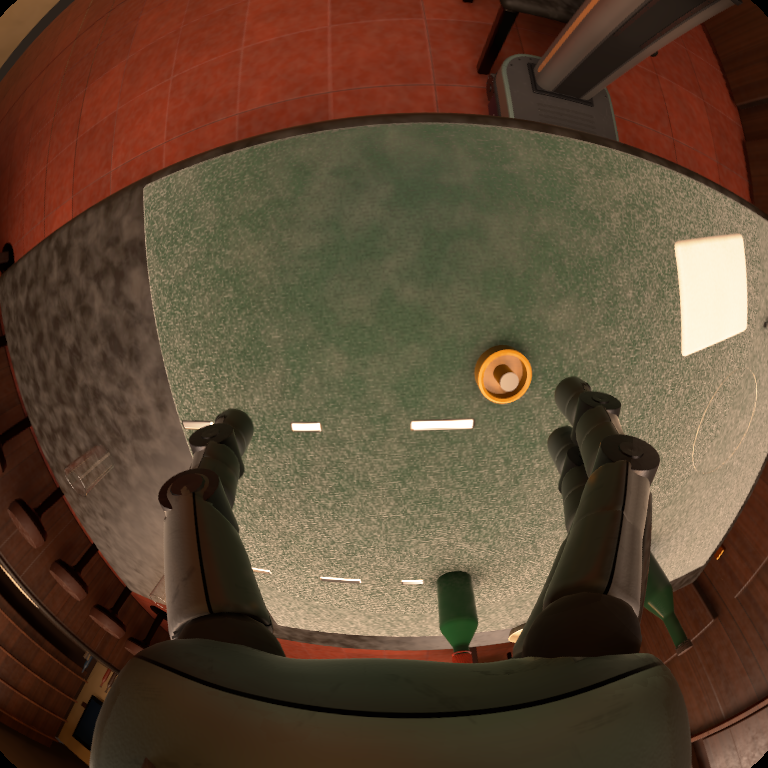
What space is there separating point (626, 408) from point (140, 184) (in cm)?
79.8

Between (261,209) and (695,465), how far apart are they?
85.6cm

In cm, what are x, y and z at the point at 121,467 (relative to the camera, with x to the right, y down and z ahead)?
(-56.6, 18.0, 51.1)

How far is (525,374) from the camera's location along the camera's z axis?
35.3 cm

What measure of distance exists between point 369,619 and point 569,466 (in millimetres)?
722

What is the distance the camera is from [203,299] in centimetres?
35.8

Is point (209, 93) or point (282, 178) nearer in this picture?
point (282, 178)

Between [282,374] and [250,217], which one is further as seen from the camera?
[282,374]

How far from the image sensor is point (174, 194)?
306 mm

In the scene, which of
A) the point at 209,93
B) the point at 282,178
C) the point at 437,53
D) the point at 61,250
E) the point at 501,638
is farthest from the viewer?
the point at 209,93

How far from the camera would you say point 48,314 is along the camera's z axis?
39.3 centimetres

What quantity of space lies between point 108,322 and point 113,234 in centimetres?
14.9

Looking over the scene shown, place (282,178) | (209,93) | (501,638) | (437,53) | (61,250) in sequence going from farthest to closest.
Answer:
(209,93)
(437,53)
(501,638)
(61,250)
(282,178)

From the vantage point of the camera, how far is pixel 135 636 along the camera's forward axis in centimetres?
227.4

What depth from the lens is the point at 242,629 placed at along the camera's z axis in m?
0.040

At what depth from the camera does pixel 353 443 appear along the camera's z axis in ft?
1.375

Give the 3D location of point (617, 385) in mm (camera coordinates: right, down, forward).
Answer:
(327, 2, 366)

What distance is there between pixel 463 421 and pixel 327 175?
1.107 ft

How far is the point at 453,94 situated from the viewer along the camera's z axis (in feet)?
2.765

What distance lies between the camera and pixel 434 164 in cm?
28.9

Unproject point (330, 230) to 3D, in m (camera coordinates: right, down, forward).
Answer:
(-0.059, -0.170, 0.324)

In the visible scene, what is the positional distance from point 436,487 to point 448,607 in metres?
0.233

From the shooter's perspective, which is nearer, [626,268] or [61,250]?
[626,268]
